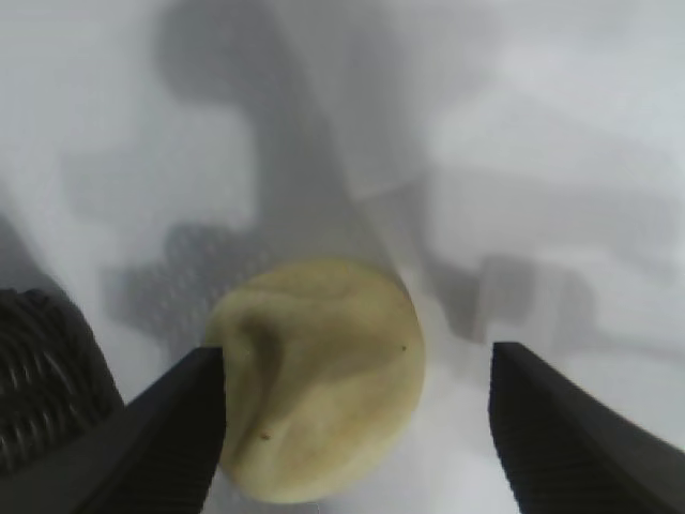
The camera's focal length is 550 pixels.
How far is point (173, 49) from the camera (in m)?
0.174
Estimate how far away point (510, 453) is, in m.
0.108
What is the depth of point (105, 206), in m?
0.194
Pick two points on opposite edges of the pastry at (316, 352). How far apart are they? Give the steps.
True size ≈ 5.8 cm
Edges: (307, 262), (332, 493)
Size in pixels = √((332 − 307)² + (493 − 262)²) = 232 px
